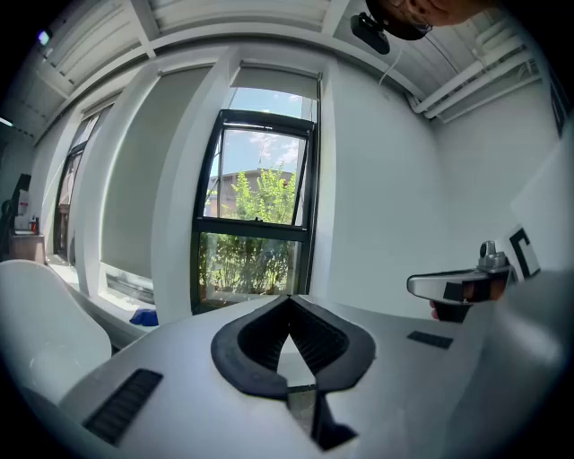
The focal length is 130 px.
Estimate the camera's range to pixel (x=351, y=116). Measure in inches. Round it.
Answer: approx. 25 in
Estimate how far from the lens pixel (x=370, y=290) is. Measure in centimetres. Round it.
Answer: approx. 65 cm
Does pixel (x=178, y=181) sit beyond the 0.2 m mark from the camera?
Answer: yes
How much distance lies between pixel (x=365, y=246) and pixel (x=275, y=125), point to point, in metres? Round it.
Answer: approx. 1.02 m
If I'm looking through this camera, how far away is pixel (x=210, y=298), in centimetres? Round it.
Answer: approx. 89 cm
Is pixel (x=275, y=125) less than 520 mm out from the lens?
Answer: no
